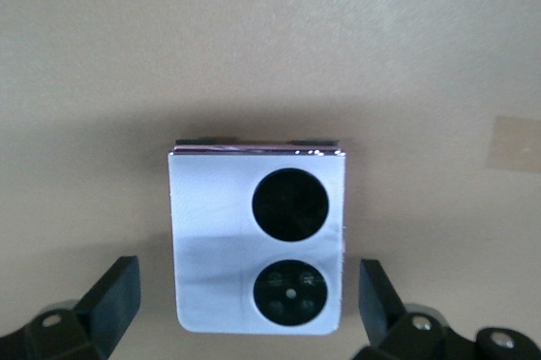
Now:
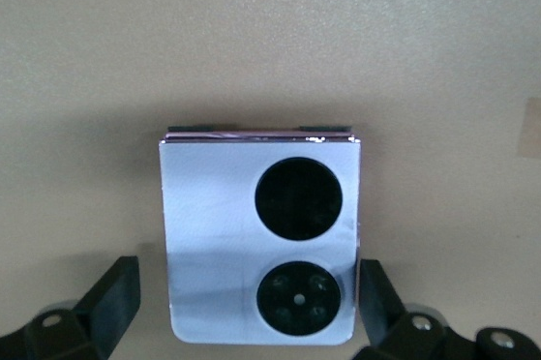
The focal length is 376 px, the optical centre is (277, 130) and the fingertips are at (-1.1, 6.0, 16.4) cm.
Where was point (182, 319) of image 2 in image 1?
[187, 310]
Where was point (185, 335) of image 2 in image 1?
[189, 324]
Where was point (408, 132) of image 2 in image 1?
[390, 145]
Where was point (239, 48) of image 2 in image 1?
[239, 55]
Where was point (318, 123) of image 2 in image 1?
[309, 137]
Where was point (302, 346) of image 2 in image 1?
[293, 336]
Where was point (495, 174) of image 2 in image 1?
[467, 184]
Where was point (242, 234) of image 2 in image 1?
[241, 235]
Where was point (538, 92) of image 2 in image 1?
[505, 111]
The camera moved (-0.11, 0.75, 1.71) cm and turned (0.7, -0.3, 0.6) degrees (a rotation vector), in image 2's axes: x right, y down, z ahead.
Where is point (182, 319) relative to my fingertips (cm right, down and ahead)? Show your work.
Same point in image 1: (187, 310)
Lens distortion: small
Without the rotation = (187, 310) rotated by (-0.7, 0.3, -0.6) degrees = (190, 316)
Parallax in x = 190 − 182 = 8 px, too small to triangulate
Estimated depth ≈ 14.4 cm
Right of the camera = (x − centre x) × depth / focal length = (182 − 277) × 14.4 / 376 = -3.6 cm
Down from the camera = (y − centre y) × depth / focal length = (319 − 130) × 14.4 / 376 = 7.2 cm
From the fingertips = (right, down, depth) − fingertips = (-3.6, 7.2, 14.4) − (-1.1, 6.0, 16.4) = (-2.5, 1.2, -2.0) cm
Between the fingers? maybe
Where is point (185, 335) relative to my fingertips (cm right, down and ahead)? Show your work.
Same point in image 1: (189, 324)
Lens distortion: small
Without the rotation = (189, 324) rotated by (-0.7, 0.3, -0.6) degrees = (193, 331)
Parallax in x = 193 − 185 = 8 px, too small to triangulate
Estimated depth ≈ 14.5 cm
Right of the camera = (x − centre x) × depth / focal length = (185 − 277) × 14.5 / 376 = -3.5 cm
Down from the camera = (y − centre y) × depth / focal length = (335 − 130) × 14.5 / 376 = 7.9 cm
From the fingertips = (right, down, depth) − fingertips = (-3.5, 7.9, 14.5) − (-1.1, 6.0, 16.4) = (-2.4, 1.9, -1.9) cm
Between the fingers? maybe
